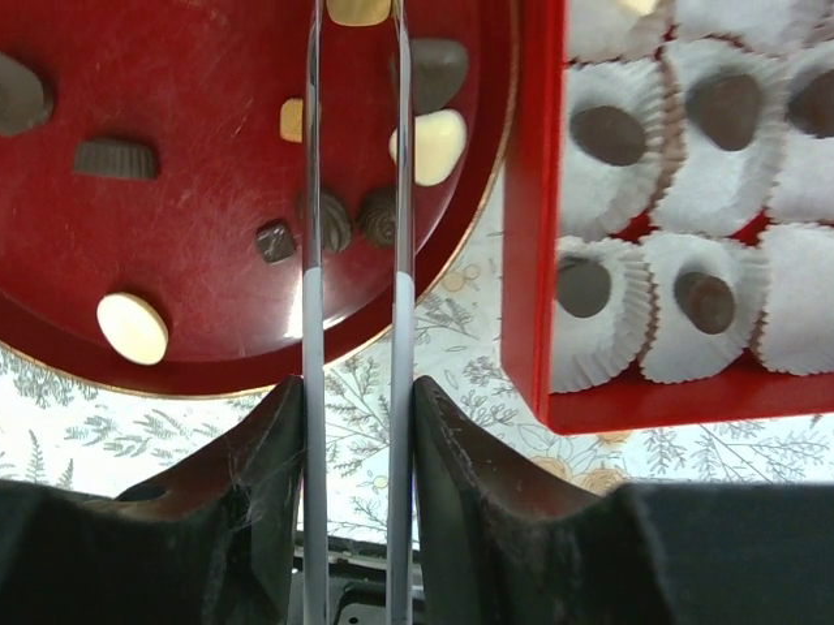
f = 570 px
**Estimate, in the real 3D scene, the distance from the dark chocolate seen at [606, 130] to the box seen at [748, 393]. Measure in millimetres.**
155mm

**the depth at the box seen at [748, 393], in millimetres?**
287mm

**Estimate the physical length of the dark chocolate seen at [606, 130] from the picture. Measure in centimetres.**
3.8cm

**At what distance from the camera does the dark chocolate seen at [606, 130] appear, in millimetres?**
259mm

